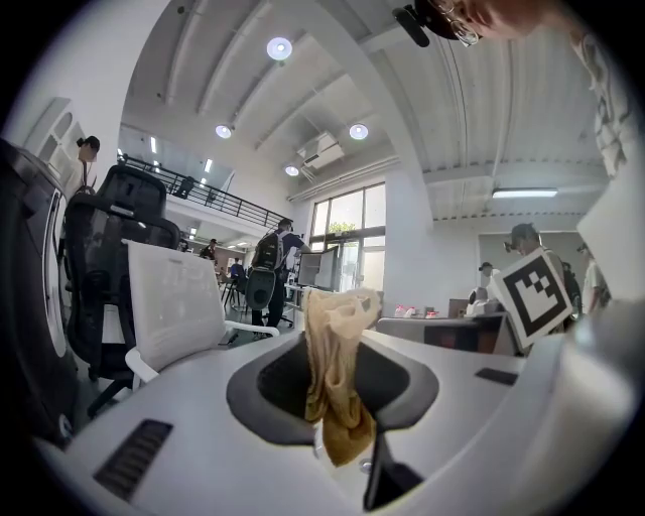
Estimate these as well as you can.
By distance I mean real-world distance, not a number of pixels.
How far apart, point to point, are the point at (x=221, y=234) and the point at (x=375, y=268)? 5.67 m
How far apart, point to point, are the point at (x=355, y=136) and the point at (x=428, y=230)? 3.26 m
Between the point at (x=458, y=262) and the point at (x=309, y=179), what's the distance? 5.90 m
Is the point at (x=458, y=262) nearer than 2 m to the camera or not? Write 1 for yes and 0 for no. 0
